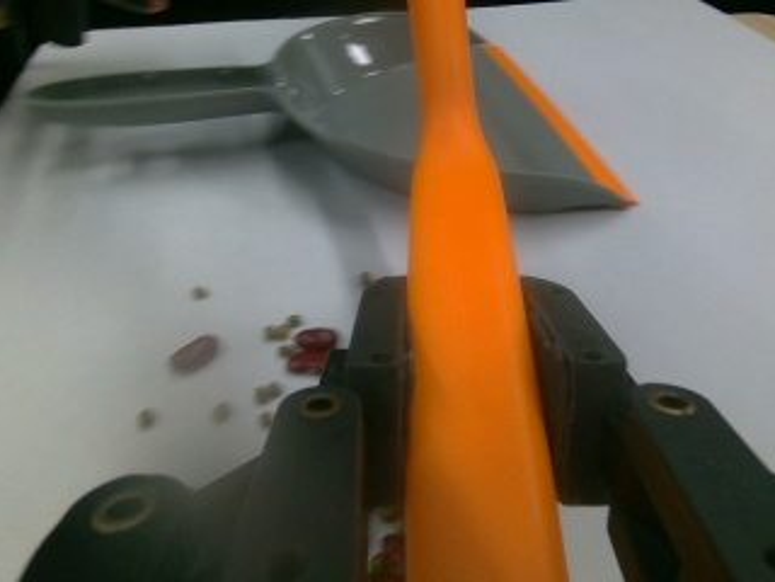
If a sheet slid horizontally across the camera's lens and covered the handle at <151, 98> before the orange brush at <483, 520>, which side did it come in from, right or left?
left
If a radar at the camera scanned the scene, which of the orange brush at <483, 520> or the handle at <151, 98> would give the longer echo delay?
the handle
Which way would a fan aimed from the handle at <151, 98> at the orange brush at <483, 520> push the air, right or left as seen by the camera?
right
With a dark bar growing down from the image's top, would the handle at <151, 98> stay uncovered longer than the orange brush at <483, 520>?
no
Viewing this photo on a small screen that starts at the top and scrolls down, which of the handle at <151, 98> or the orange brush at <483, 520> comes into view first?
the handle
